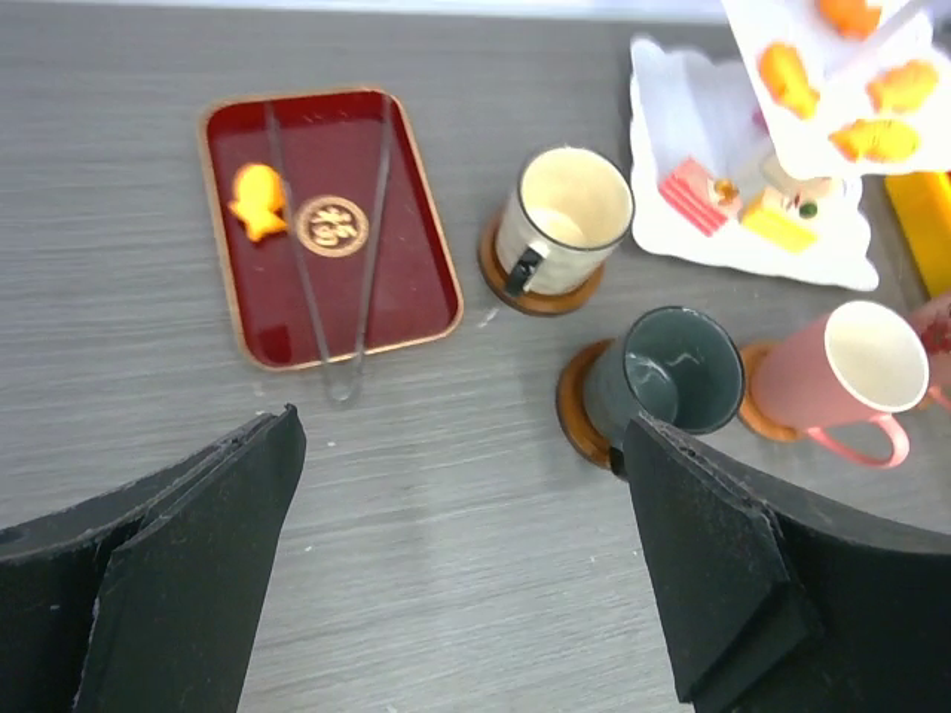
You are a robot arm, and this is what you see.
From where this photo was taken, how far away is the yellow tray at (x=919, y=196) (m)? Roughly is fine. 0.57
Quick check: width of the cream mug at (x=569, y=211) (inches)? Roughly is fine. 3
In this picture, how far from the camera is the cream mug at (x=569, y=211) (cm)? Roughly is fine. 47
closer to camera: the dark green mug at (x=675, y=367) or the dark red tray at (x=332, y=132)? dark green mug
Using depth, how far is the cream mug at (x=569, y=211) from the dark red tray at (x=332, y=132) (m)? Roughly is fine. 0.22
